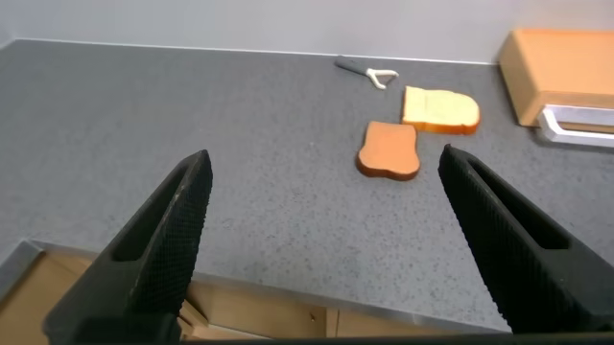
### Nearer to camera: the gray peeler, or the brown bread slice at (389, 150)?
The brown bread slice is in front.

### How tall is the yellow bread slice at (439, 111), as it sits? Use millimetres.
It's 20 mm tall.

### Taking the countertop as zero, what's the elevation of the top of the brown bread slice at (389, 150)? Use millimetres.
Its top is 23 mm up.

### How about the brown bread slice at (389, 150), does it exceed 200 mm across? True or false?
false

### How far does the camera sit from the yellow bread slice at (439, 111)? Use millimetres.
Around 554 mm.

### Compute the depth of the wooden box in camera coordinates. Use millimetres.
Its depth is about 531 mm.

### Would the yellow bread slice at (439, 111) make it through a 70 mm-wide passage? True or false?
false

